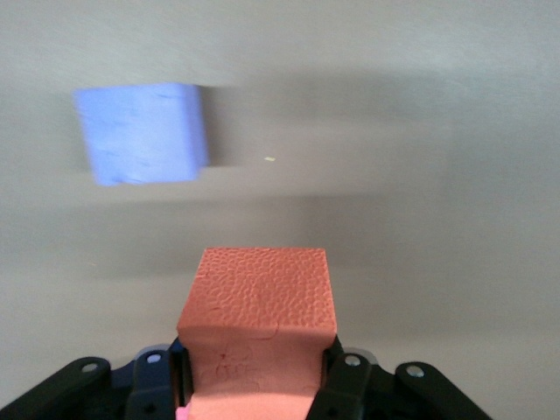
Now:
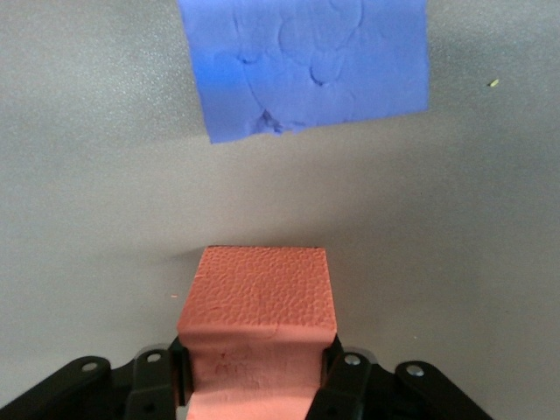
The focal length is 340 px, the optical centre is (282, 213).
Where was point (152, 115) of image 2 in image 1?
[80, 157]
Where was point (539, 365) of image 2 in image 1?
hidden
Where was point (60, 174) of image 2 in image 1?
[22, 184]
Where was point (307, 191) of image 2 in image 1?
[169, 206]
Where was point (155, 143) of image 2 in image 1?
[81, 172]
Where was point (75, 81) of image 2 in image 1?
[36, 135]
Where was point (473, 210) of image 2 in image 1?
[266, 224]
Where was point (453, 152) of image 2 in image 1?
[251, 192]
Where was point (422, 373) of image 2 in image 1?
on the gripper
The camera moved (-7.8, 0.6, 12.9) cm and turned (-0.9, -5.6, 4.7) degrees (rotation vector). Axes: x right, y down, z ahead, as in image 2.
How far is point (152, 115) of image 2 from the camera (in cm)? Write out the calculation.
In image 1: (80, 157)
Lens distortion: small
Without the rotation = (80, 157) rotated by (0.9, 5.6, -4.7) degrees = (118, 169)
Disparity in y = 169 - 115 = 54 px
Pixels from centre = 169 - 213 = -44 px
Depth = (focal length * move down - pixels from centre * move ahead) / disparity = (340 * 0.6 - (-44) * 12.9) / 54 = (204 - (-567.6)) / 54 = 771.6 / 54 = 14.3 cm
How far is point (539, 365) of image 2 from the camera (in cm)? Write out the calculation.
In image 1: hidden, so can't triangulate
Depth ≈ 20.1 cm
